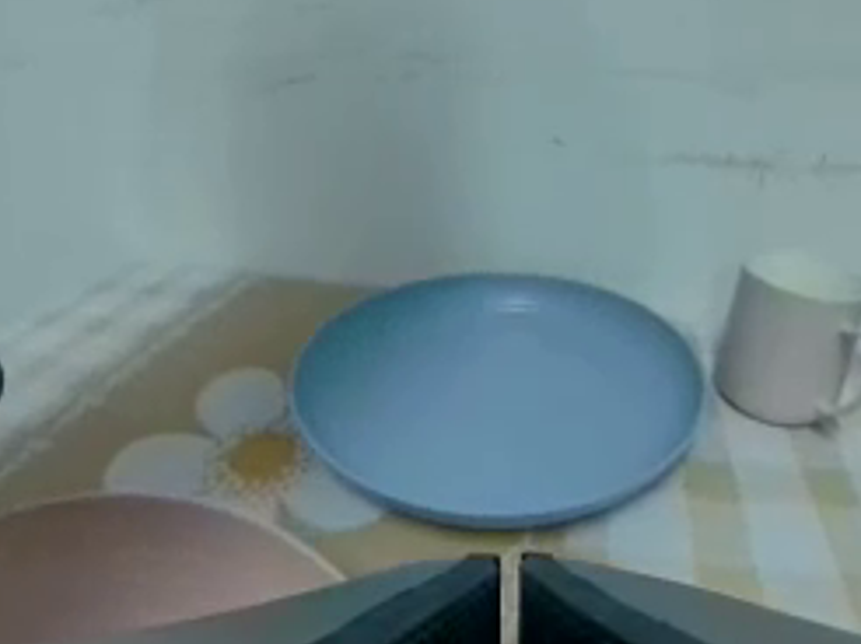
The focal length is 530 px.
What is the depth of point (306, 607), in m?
0.082
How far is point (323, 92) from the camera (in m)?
0.419
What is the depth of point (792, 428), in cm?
30.4
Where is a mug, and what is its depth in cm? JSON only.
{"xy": [799, 362], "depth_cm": 28.2}
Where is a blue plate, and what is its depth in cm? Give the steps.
Position in the image: (456, 397)
Edge pixels: (292, 400), (701, 400)
Size in pixels = 701 - 292 = 409 px
Actual size ≈ 23.7 cm
Distance from the camera = focal length × actual size / size in pixels = 530 × 23.7 / 409 = 30.7 cm
